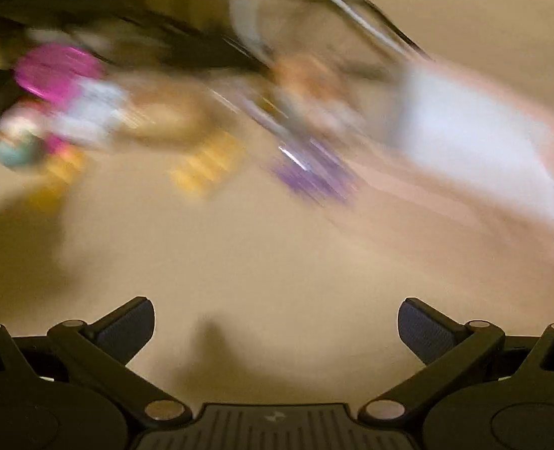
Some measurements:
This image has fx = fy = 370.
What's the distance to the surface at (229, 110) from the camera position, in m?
0.334

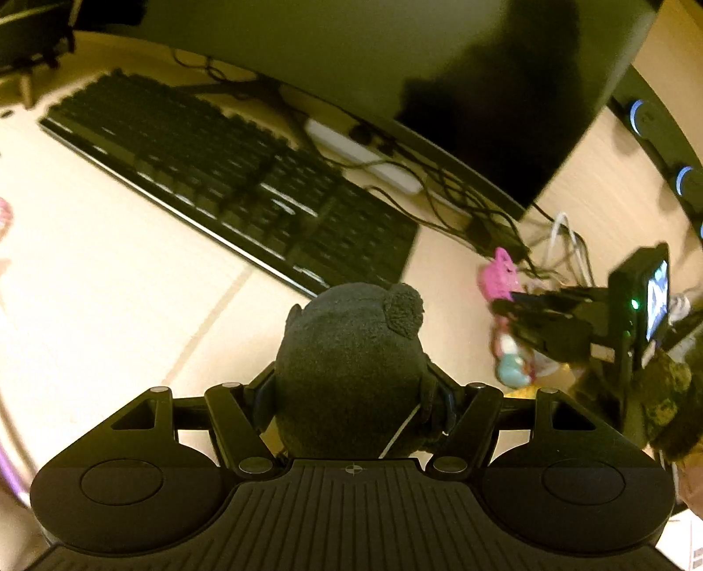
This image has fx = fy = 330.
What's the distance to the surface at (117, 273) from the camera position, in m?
0.187

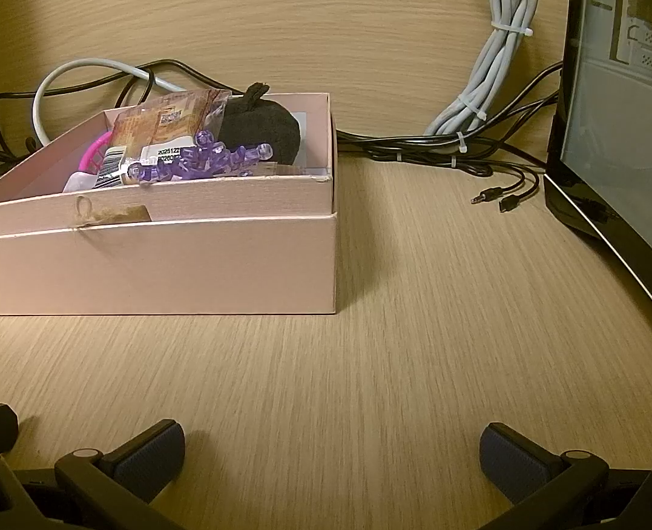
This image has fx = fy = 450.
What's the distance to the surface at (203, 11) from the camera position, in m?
0.352

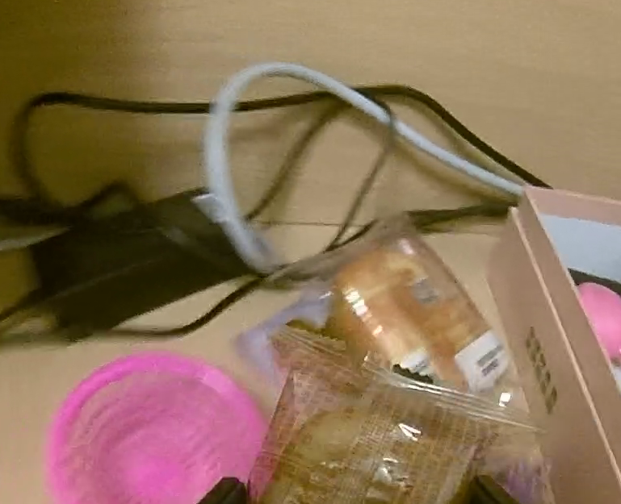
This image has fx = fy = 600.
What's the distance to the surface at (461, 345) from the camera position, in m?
0.262

